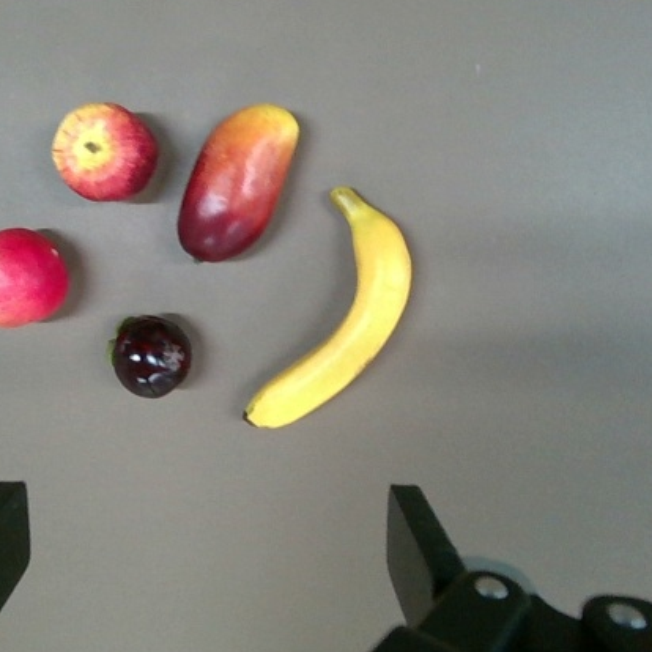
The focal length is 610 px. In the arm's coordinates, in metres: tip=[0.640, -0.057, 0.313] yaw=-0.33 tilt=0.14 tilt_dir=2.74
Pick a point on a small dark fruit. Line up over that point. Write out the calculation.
Small dark fruit: at (151, 348)
Where the gripper would land: (289, 332)
Gap right in the image: about -0.096 m
Gap up in the image: about -0.004 m
Image right, in the arm's axes = (cos(yaw), sin(yaw)) = (cos(-0.33), sin(-0.33)) = (0.946, -0.324)
Image up, in the arm's axes = (-sin(yaw), cos(yaw)) = (0.324, 0.946)
Move = gap right * image right + gap up * image up = -0.096 * (0.946, -0.324) + (-0.004) * (0.324, 0.946) = (-0.092, 0.027) m
Target = tip + move = (0.640, -0.057) + (-0.092, 0.027) = (0.548, -0.030) m
Distance to move = sqrt((-0.092)^2 + 0.027^2) = 0.096 m
Lined up already (within 0.02 m)? 0.096 >= 0.02, so no
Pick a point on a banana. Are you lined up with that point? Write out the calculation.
Banana: at (298, 389)
Where the gripper would land: (289, 332)
Gap right in the image: about 0.009 m
Gap up in the image: about -0.036 m
Image right, in the arm's axes = (cos(yaw), sin(yaw)) = (cos(-0.33), sin(-0.33)) = (0.946, -0.324)
Image up, in the arm's axes = (-sin(yaw), cos(yaw)) = (0.324, 0.946)
Move = gap right * image right + gap up * image up = 0.009 * (0.946, -0.324) + (-0.036) * (0.324, 0.946) = (-0.003, -0.037) m
Target = tip + move = (0.640, -0.057) + (-0.003, -0.037) = (0.637, -0.094) m
Distance to move = sqrt((-0.003)^2 + (-0.037)^2) = 0.037 m
Lined up (within 0.02 m)? 0.037 >= 0.02, so no
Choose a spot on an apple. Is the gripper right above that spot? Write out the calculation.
Apple: at (103, 145)
Where the gripper would land: (289, 332)
Gap right in the image: about -0.121 m
Gap up in the image: about 0.139 m
Image right, in the arm's axes = (cos(yaw), sin(yaw)) = (cos(-0.33), sin(-0.33)) = (0.946, -0.324)
Image up, in the arm's axes = (-sin(yaw), cos(yaw)) = (0.324, 0.946)
Move = gap right * image right + gap up * image up = -0.121 * (0.946, -0.324) + 0.139 * (0.324, 0.946) = (-0.069, 0.171) m
Target = tip + move = (0.640, -0.057) + (-0.069, 0.171) = (0.571, 0.114) m
Distance to move = sqrt((-0.069)^2 + 0.171^2) = 0.184 m
Lined up (within 0.02 m)? 0.184 >= 0.02, so no
